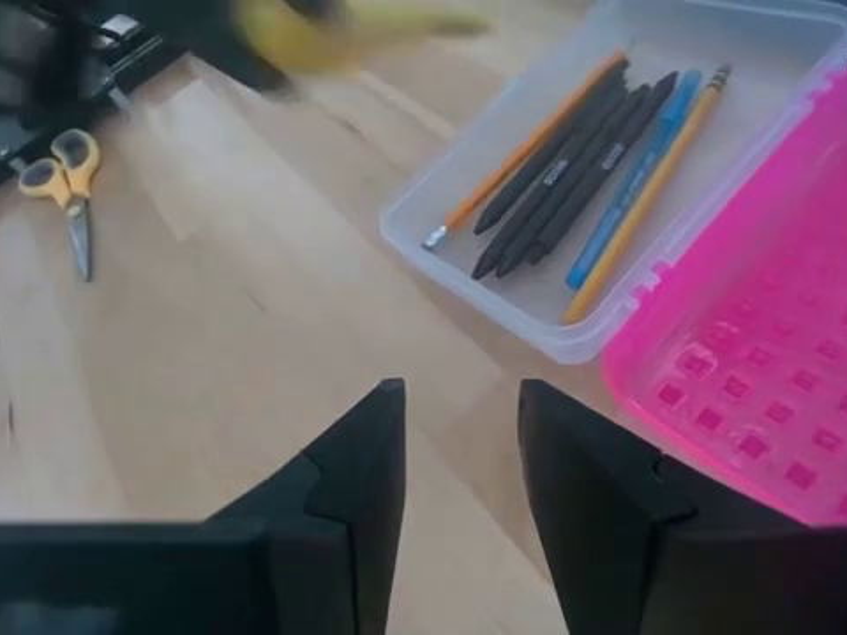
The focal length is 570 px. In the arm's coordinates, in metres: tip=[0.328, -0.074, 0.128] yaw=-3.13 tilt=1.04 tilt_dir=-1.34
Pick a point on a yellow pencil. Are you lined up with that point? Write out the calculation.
Yellow pencil: at (704, 104)
Where the gripper would land, going straight down: (567, 570)
Offset right in the image ≈ 0.109 m
Offset up in the image ≈ 0.224 m
Image right, in the arm's axes = (cos(yaw), sin(yaw)) = (cos(-3.13), sin(-3.13)) = (-1.000, -0.012)
Image up, in the arm's axes = (-sin(yaw), cos(yaw)) = (0.012, -1.000)
Move = offset right × image right + offset up × image up = 0.109 × (-1.000, -0.012) + 0.224 × (0.012, -1.000) = (-0.106, -0.225) m
New position = tip + move = (0.328, -0.074) + (-0.106, -0.225) = (0.222, -0.299) m
Length of the move = √((-0.106)² + (-0.225)²) = 0.249 m
Lined up (within 0.02 m)? 0.249 ≥ 0.02, so no
